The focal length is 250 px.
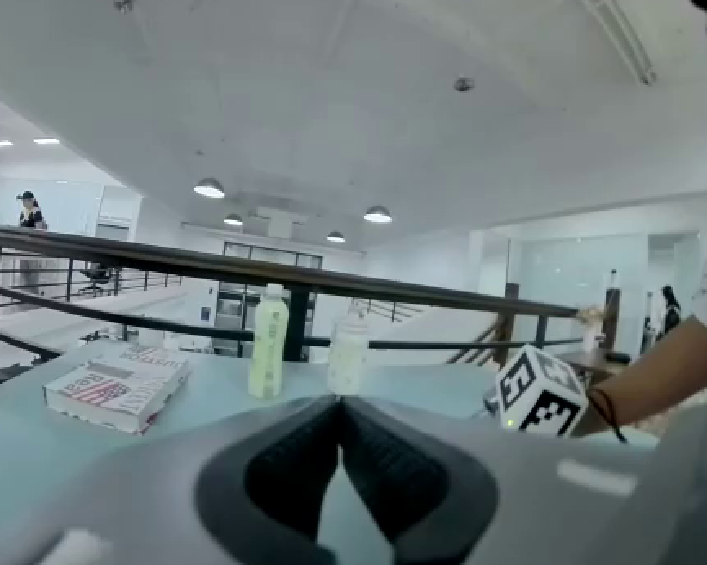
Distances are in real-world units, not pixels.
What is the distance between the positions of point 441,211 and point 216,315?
6911mm

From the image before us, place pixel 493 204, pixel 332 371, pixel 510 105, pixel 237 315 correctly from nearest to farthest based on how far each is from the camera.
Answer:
pixel 332 371, pixel 510 105, pixel 493 204, pixel 237 315

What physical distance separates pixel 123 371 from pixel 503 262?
576.7 cm

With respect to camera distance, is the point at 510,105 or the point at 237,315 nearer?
the point at 510,105

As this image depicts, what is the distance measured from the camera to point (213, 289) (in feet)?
21.960

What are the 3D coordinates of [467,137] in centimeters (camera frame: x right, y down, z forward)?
(176.1, -217.6, 326.6)

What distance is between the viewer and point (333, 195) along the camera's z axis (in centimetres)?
586.6

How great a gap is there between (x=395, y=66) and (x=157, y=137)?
3875 millimetres

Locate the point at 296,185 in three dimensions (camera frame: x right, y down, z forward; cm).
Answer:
(-134.4, -232.4, 552.6)

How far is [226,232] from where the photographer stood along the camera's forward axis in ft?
21.998

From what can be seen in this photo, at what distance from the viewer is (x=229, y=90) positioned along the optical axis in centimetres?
267.6

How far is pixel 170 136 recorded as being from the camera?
3.354 m

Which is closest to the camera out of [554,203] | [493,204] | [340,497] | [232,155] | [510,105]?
[340,497]

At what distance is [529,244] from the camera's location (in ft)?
15.148

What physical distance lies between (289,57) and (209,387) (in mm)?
3412

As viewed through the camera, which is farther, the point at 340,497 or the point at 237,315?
the point at 237,315

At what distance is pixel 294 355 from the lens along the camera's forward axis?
76.8 cm

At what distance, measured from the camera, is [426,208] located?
5.117 meters

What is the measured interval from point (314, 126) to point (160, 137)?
2688 mm

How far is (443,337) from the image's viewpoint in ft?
9.378

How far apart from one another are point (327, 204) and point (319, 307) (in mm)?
3461

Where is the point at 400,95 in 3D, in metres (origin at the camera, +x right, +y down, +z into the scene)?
(0.646, -2.413, 2.716)

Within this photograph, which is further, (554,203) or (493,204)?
(493,204)
